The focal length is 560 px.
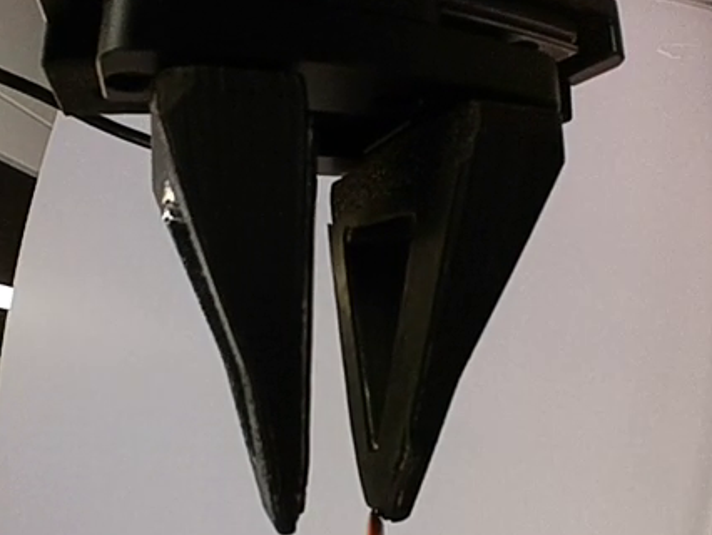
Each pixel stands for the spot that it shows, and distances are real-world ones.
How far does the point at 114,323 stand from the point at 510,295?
0.483 meters

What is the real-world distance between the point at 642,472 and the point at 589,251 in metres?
0.253

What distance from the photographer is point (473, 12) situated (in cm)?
8.5

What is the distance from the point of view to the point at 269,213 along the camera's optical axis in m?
0.073

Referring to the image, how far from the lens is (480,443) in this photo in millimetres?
574

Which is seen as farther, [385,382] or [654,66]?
[654,66]

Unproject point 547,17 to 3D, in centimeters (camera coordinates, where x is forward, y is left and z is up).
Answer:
(9.0, -3.3, 4.5)

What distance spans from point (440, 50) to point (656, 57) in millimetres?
703

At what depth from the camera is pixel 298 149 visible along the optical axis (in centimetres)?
7.2

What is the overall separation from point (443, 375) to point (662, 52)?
719 millimetres

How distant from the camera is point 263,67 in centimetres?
7.0

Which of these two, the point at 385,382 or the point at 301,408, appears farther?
the point at 385,382

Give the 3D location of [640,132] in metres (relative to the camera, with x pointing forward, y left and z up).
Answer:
(0.611, -0.340, 0.169)

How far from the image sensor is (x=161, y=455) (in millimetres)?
627

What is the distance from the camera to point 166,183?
0.248ft

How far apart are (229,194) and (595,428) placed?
0.584 meters

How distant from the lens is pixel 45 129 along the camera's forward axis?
2.097 meters

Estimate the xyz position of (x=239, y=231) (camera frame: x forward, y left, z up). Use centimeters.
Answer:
(7.2, 1.5, 0.5)

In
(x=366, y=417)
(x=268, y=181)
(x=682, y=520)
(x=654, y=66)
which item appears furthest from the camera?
(x=654, y=66)

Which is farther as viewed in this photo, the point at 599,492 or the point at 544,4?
the point at 599,492

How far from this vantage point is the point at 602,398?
1.832ft

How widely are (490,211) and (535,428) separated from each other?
54.0 centimetres

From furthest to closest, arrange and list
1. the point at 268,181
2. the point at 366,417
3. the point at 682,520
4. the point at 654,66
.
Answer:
the point at 654,66 → the point at 682,520 → the point at 366,417 → the point at 268,181
